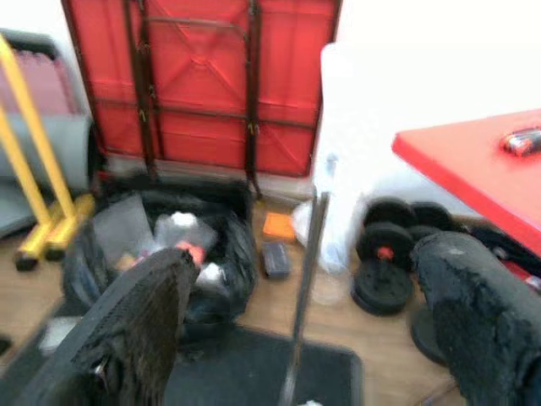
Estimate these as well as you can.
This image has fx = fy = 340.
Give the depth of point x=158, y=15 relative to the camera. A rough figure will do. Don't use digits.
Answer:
one hundred centimetres
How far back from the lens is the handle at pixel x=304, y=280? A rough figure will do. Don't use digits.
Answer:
forty-four centimetres
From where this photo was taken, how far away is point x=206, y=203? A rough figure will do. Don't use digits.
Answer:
one hundred three centimetres
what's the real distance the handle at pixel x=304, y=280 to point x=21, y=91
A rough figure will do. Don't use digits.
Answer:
ninety-six centimetres
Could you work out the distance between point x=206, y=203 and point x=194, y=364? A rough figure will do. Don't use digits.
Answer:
forty-four centimetres
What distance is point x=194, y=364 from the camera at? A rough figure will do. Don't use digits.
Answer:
eighty-nine centimetres
